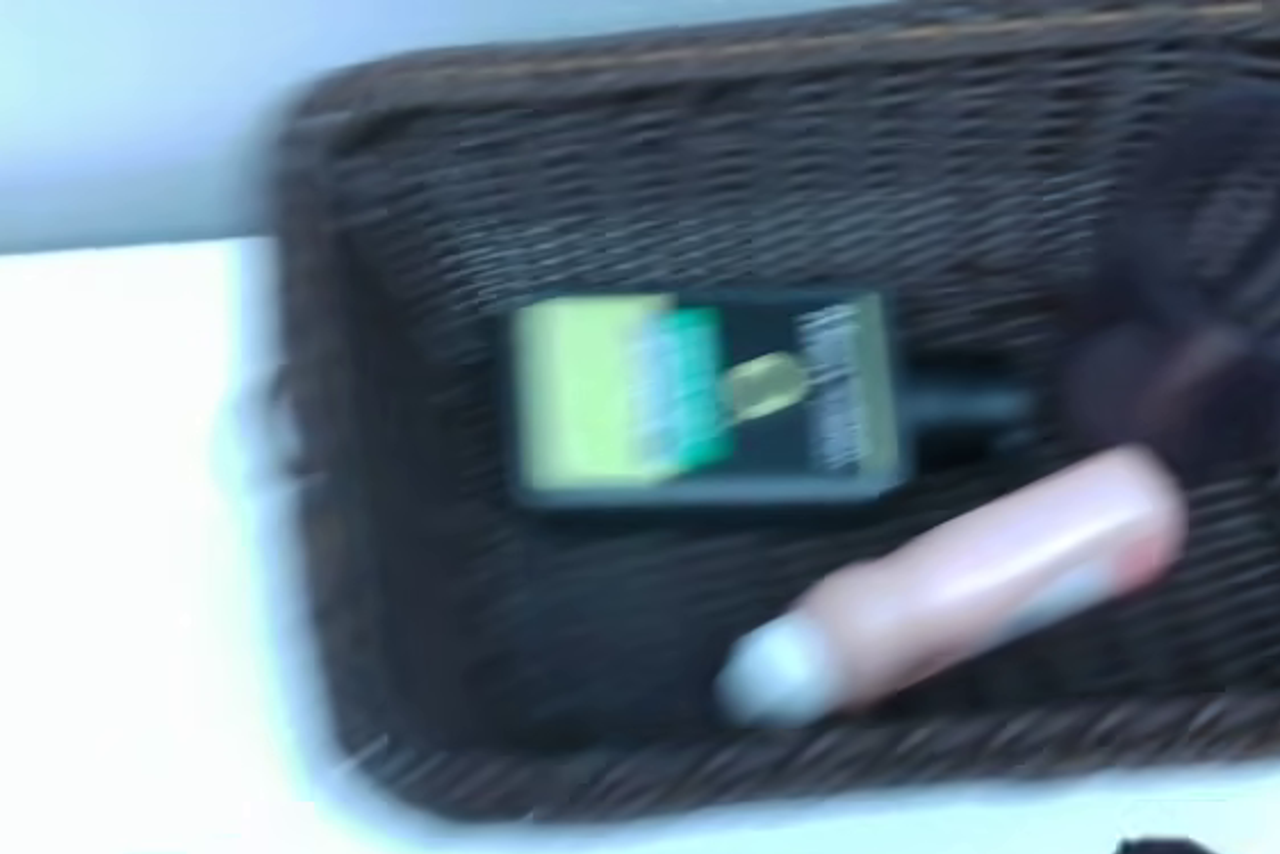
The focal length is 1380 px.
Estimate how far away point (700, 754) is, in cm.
30.3
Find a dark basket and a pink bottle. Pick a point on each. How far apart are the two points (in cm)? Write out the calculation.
Dark basket: pixel (932, 153), depth ~ 39.6 cm
Pink bottle: pixel (1089, 534), depth ~ 36.3 cm
Difference in the image plane ~ 11.3 cm
Depth difference = 39.6 - 36.3 = 3.3 cm
Total distance = sqrt(difference in the image plane**2 + depth difference**2) = sqrt(11.3**2 + 3.3**2) = 11.8 cm
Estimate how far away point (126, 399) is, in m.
0.41
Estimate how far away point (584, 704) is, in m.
0.39
